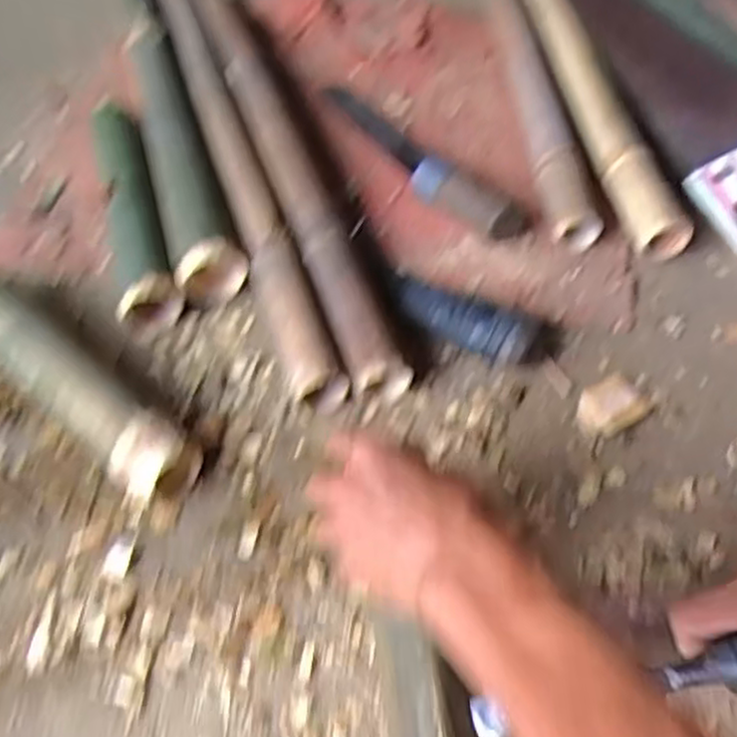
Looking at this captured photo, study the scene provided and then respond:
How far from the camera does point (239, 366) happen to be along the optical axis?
1.933 ft

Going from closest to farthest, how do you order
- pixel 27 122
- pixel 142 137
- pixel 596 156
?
1. pixel 596 156
2. pixel 142 137
3. pixel 27 122

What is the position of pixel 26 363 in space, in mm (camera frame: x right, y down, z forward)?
(-254, -4, 556)

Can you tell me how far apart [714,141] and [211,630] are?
56.3 centimetres

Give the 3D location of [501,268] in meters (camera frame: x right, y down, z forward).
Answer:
(0.110, -0.083, 0.627)

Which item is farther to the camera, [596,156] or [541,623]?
[596,156]

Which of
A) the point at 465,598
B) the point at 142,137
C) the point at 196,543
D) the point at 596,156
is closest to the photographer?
the point at 465,598

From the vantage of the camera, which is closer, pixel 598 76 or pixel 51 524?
pixel 51 524

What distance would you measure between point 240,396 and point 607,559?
0.947ft

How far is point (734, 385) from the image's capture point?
0.551 metres

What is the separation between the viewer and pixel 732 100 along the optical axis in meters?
0.666

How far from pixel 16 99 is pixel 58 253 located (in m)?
0.298

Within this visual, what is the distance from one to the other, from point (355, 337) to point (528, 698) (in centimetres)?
34.5

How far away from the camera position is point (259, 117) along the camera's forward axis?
70.2cm

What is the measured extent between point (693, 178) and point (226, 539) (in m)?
0.480

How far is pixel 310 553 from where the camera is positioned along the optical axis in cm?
50.7

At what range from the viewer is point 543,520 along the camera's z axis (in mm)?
506

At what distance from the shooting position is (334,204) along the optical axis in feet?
2.049

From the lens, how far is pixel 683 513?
0.505 m

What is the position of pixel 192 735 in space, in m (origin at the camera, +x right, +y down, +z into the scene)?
(-0.103, 0.215, 0.439)

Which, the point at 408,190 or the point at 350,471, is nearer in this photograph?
the point at 350,471

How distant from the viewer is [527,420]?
21.80 inches

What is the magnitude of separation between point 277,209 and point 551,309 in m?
0.241
